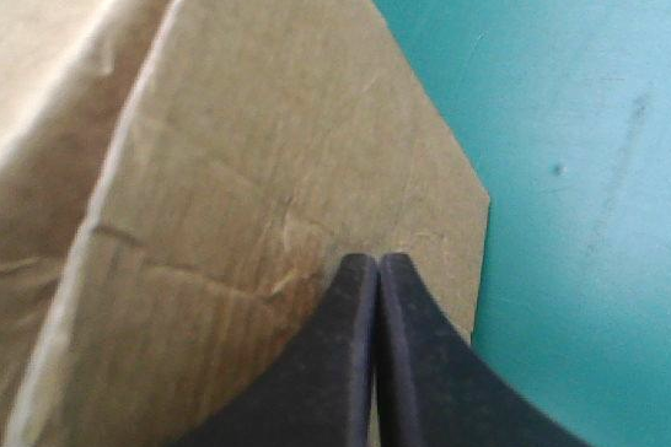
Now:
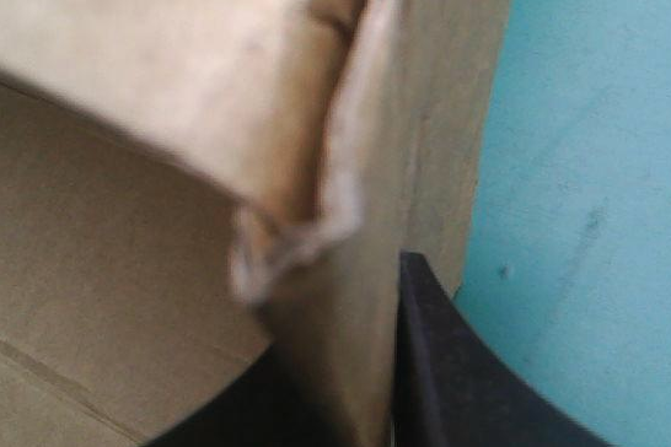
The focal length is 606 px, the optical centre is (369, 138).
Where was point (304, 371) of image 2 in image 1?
on the gripper
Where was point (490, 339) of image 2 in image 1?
[537, 245]
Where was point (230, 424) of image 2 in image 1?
on the gripper
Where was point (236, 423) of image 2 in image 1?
on the gripper
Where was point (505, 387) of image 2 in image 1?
on the gripper
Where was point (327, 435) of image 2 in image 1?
on the gripper
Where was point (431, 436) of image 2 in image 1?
on the gripper
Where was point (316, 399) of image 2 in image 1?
on the gripper
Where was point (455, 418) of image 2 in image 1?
on the gripper
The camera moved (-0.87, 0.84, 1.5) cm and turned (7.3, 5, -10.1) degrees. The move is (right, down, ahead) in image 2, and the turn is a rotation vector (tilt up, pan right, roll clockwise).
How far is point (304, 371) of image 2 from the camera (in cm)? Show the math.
Same point in image 1: it moves with the camera, so can't triangulate
Depth by eye ≈ 7.7 cm
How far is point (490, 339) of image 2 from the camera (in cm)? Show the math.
Same point in image 1: (537, 245)
Lens distortion: small
Corrected for the turn = (537, 245) rotated by (-7.3, -5, 10.1) degrees = (458, 348)
Parallax in x = 458 − 490 = -32 px
Pixels from centre = 458 − 369 = 89 px
Depth = (focal length × move right − pixels from centre × move ahead) ÷ parallax = (606 × (-0.87) − 89 × 1.5) ÷ (-32) = (-527.22 − 133.5) ÷ (-32) = -660.72 ÷ (-32) = 20.6 cm
